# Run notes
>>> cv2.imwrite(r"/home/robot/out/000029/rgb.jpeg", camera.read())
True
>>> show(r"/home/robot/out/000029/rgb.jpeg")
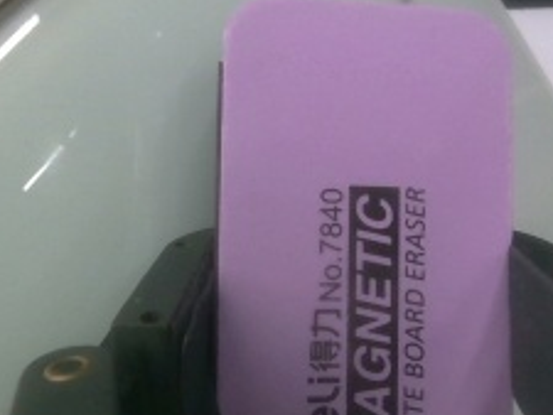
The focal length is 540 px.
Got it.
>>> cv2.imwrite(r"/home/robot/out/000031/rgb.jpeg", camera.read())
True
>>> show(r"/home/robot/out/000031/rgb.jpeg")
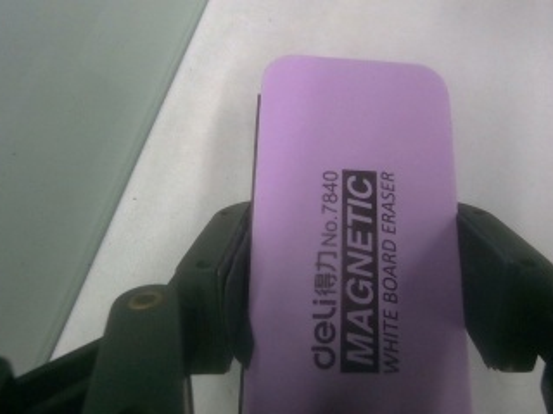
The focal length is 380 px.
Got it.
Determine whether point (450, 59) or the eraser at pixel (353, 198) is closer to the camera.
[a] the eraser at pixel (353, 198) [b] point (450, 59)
a

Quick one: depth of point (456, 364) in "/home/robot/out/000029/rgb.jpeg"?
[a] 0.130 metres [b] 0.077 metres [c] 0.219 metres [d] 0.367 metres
b

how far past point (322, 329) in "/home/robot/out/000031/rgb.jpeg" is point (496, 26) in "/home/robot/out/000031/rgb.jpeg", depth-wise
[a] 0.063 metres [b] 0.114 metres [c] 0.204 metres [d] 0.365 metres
a

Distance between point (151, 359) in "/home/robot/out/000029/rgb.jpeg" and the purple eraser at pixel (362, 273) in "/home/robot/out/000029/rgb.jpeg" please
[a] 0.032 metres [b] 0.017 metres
a

